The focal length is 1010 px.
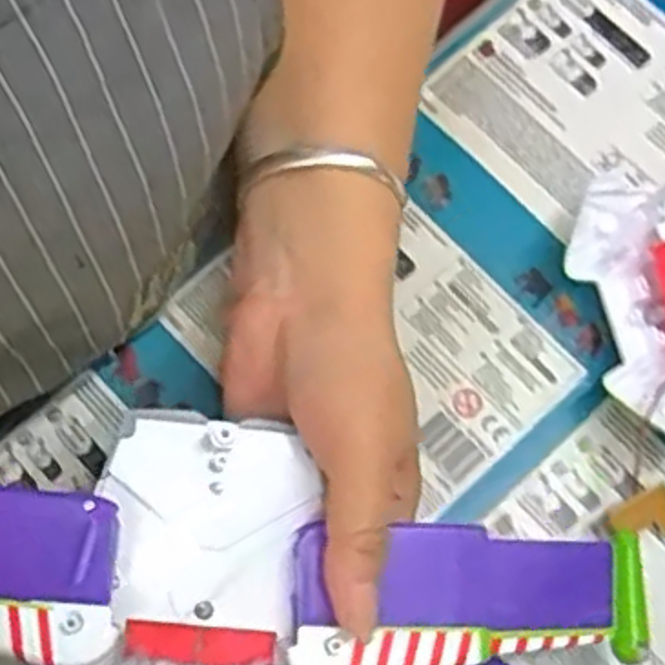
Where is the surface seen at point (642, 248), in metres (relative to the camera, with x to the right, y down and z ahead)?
(0.118, -0.031, 0.402)

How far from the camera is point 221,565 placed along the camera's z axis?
1.071 feet

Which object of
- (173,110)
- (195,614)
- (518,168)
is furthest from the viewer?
(518,168)

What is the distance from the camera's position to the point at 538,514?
15.15 inches

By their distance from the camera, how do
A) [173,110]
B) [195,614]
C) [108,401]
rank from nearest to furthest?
[173,110] < [195,614] < [108,401]

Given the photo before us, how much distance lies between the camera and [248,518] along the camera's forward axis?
12.98 inches

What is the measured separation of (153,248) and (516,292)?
0.165 m

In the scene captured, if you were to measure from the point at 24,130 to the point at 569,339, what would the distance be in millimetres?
236

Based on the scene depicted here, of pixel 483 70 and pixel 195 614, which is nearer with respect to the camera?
pixel 195 614

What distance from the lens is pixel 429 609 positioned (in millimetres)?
324

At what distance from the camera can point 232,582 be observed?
0.326 m

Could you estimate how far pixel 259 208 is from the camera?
35.8cm

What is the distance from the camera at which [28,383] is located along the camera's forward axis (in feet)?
1.086

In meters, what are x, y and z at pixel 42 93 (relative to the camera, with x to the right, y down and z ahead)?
(-0.072, -0.059, 0.254)

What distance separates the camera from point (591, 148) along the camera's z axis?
0.436 metres

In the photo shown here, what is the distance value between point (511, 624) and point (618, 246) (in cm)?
15.4

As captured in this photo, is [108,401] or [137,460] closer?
[137,460]

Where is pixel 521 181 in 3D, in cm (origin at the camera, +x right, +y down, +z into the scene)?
(7.7, -6.1, 42.9)

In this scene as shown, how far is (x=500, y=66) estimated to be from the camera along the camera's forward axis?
448 millimetres

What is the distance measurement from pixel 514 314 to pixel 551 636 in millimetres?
133

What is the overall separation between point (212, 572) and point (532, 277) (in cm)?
18.1

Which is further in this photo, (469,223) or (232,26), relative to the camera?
(469,223)

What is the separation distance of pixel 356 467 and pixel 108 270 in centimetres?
9.7
